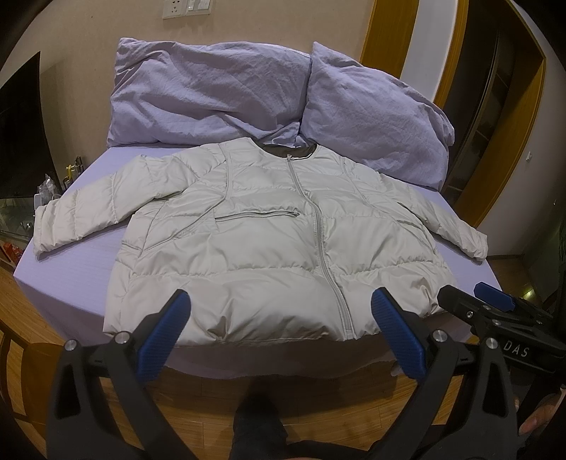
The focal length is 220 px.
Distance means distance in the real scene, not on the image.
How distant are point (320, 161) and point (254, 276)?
42.5 cm

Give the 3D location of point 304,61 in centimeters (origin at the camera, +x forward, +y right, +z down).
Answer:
(50.1, 6.6, -50.0)

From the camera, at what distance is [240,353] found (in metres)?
0.212

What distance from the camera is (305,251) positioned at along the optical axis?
29.0 cm

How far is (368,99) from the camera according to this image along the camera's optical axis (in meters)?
0.514

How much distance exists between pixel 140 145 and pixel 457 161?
5.930 ft

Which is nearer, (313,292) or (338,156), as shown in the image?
(313,292)

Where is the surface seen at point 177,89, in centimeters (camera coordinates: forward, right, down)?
(46.7, -29.4, -39.7)

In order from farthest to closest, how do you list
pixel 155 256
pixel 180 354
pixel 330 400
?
pixel 330 400 > pixel 155 256 > pixel 180 354

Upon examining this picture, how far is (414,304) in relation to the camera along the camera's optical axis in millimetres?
240

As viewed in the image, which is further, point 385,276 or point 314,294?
point 385,276

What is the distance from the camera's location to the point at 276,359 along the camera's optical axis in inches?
9.00

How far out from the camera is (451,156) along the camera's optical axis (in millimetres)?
1136

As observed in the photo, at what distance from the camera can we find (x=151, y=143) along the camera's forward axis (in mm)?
556

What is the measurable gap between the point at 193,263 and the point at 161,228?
86 mm

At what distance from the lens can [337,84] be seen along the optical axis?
505 mm

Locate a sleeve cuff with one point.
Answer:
[474,248]

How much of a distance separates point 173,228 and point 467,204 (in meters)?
1.876
